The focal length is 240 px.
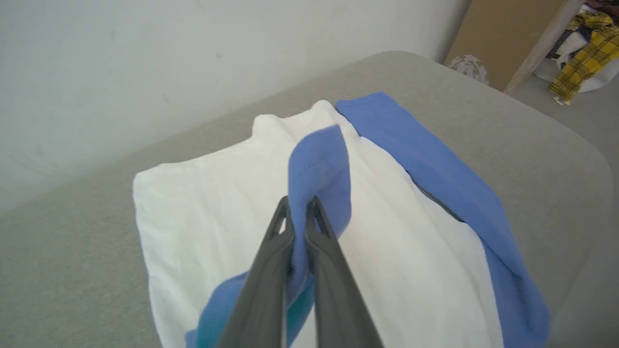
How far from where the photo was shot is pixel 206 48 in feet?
1.416

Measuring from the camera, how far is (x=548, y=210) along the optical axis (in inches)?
11.24

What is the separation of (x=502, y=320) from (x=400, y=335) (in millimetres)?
104

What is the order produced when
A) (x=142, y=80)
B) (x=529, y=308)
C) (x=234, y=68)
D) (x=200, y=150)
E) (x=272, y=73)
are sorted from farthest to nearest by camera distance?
(x=272, y=73), (x=234, y=68), (x=142, y=80), (x=200, y=150), (x=529, y=308)

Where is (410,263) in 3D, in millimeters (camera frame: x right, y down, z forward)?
(102, 95, 235)

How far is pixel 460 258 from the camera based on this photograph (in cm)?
24.0

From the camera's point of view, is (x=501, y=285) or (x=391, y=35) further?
(x=391, y=35)

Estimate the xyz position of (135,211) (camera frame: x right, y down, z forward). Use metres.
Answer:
(-0.207, 0.052, 0.280)

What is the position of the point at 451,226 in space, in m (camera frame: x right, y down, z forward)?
(0.158, 0.064, 0.258)

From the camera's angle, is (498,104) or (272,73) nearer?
(498,104)

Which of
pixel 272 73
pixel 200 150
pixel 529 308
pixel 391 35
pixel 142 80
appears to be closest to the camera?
pixel 529 308

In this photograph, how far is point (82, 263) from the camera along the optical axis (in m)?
0.238

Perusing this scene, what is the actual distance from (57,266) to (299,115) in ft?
1.144

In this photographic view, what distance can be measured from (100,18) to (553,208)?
66.2cm

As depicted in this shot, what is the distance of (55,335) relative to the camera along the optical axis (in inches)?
7.58

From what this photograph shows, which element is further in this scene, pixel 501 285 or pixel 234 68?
pixel 234 68

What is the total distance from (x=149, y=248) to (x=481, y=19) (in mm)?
1090

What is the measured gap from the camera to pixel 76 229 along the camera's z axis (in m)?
0.267

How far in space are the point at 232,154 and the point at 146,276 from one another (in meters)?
0.175

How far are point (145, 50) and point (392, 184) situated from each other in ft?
1.422

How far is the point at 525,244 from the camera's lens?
10.30 inches

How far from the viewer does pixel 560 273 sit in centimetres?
24.8

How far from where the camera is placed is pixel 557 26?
747 mm
